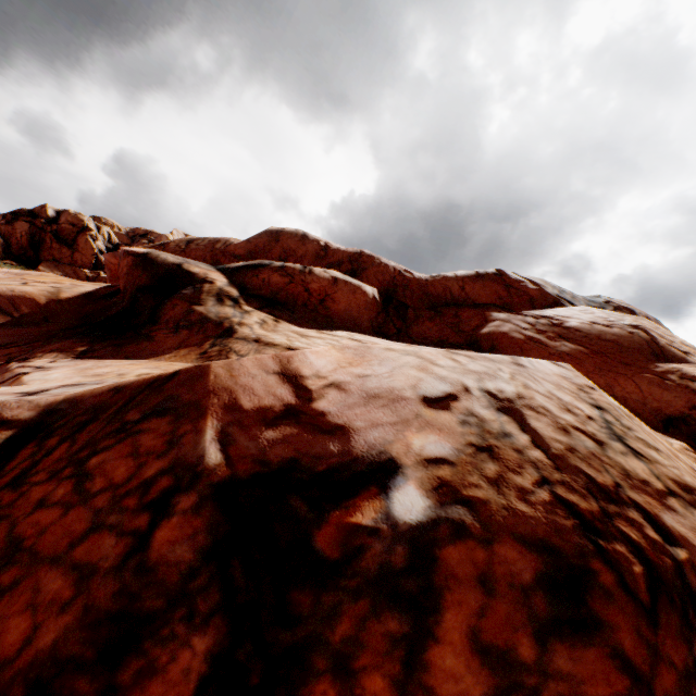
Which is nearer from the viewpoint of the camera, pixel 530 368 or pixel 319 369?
pixel 319 369

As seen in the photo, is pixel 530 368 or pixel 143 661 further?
pixel 530 368

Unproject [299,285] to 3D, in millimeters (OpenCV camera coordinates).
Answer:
(-2066, -2670, 14859)

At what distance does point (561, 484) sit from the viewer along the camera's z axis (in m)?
3.38

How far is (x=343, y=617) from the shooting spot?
8.80ft

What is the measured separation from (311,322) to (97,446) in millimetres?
10422

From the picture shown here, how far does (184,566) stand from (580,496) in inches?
139

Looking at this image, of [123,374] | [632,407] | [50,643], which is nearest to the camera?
[50,643]

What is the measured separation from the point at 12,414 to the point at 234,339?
18.2ft

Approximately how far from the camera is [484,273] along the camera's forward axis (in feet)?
61.4

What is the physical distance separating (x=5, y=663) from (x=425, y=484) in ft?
10.7

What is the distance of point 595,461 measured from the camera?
13.0 ft

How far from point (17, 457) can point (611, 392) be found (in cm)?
1513

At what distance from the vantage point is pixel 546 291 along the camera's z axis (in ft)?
58.9

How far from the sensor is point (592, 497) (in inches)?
131

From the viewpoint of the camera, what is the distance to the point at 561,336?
14.2 m

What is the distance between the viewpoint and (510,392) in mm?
4930

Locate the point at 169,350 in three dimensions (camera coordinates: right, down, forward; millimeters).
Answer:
(-5060, 77, 9844)

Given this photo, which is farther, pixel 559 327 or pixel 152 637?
pixel 559 327

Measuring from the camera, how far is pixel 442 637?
2611mm

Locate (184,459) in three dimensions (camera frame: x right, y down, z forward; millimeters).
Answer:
(-1488, 1013, 3164)

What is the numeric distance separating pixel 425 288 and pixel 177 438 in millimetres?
15977

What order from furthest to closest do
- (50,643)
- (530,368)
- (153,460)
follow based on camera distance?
(530,368) → (153,460) → (50,643)
